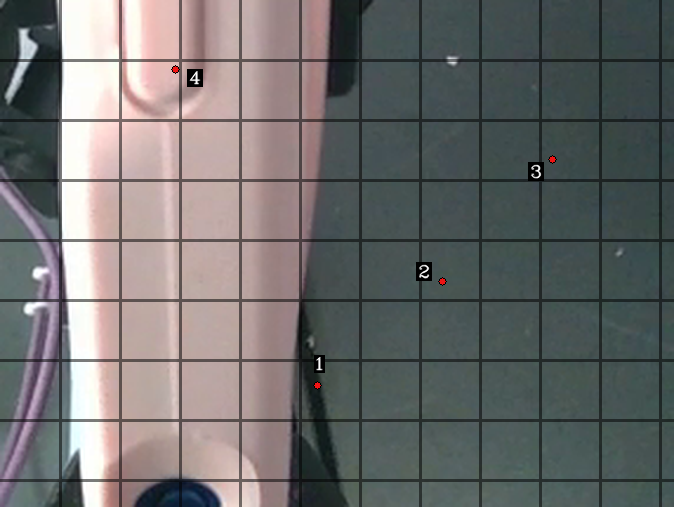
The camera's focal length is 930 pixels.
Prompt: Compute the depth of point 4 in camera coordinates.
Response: Approximately 4.4 centimeters

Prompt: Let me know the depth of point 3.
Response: Approximately 45.0 centimeters

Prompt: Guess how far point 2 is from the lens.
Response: Approximately 44.7 centimeters

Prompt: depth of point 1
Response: Approximately 45.6 centimeters

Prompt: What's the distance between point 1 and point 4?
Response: Approximately 41.9 centimeters

